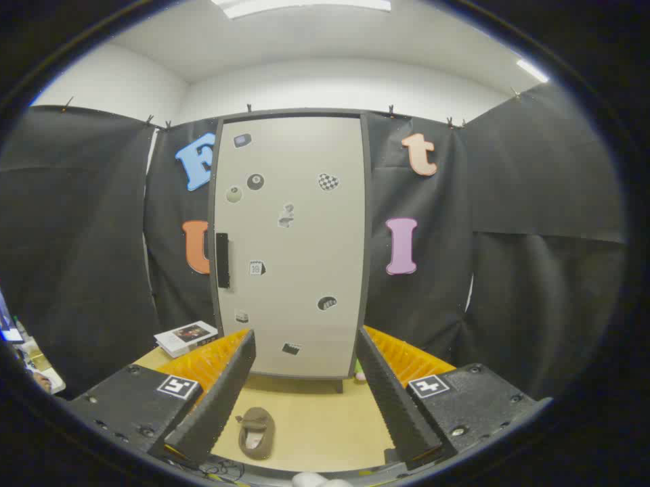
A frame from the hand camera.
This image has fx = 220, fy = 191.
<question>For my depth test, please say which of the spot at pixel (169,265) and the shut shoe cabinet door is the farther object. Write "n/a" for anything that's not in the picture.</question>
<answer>the spot at pixel (169,265)</answer>
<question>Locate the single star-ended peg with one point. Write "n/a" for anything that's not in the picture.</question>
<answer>n/a</answer>
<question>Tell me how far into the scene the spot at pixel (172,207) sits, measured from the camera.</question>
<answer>roughly 0.949 meters</answer>
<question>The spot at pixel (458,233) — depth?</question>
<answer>roughly 0.970 meters</answer>
